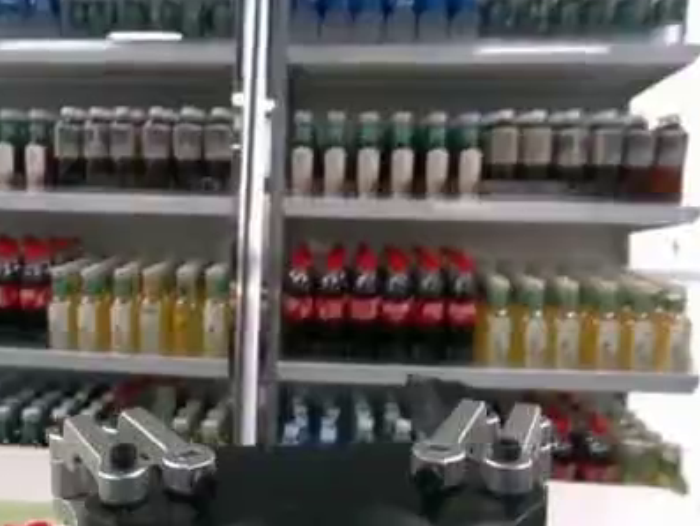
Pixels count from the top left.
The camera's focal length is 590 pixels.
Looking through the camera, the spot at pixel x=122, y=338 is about 127.3 centimetres away.
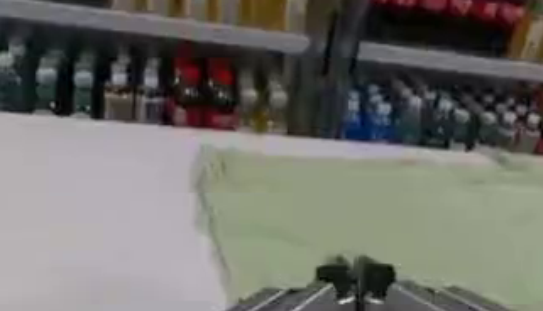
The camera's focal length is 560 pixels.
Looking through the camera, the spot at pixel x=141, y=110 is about 125.8 centimetres away.
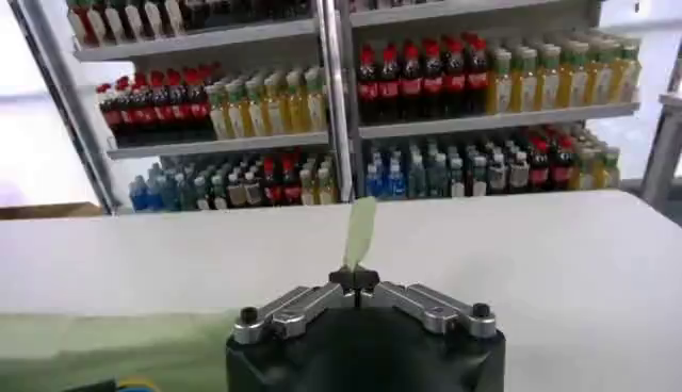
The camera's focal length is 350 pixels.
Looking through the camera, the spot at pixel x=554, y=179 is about 121.6 centimetres away.
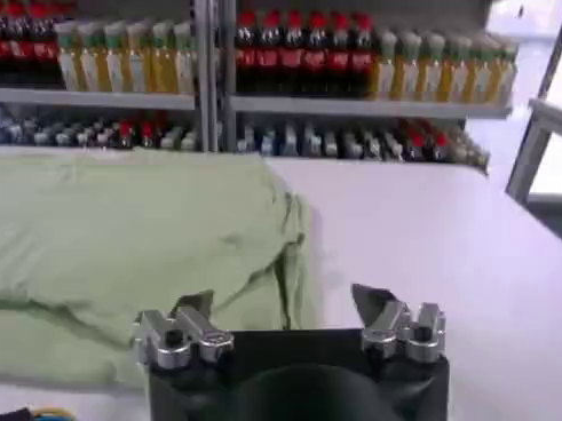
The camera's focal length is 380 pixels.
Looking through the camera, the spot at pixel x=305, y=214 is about 40.0 centimetres away.
